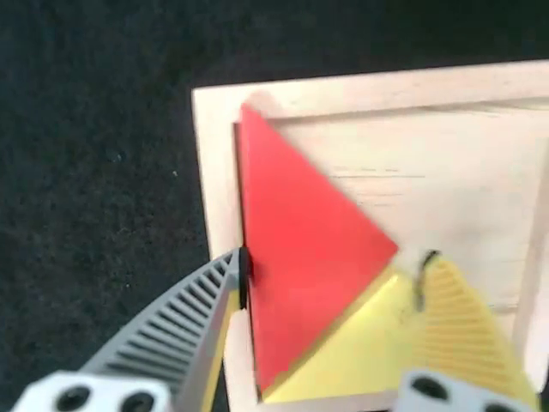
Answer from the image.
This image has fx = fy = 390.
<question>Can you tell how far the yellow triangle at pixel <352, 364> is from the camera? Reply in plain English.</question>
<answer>The yellow triangle at pixel <352, 364> sits about 14.0 centimetres away.</answer>
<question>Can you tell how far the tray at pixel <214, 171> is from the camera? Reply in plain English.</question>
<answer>The tray at pixel <214, 171> sits about 11.8 centimetres away.</answer>
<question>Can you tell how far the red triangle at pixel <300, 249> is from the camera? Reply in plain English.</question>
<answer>The red triangle at pixel <300, 249> sits about 12.3 centimetres away.</answer>
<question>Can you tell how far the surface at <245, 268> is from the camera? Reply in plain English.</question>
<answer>The surface at <245, 268> sits about 11.4 centimetres away.</answer>
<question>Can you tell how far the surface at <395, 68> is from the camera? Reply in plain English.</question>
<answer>The surface at <395, 68> sits about 11.9 centimetres away.</answer>
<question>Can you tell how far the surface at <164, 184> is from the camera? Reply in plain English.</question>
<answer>The surface at <164, 184> sits about 12.5 centimetres away.</answer>
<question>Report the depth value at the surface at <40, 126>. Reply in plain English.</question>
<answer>Maybe 11.8 centimetres.</answer>
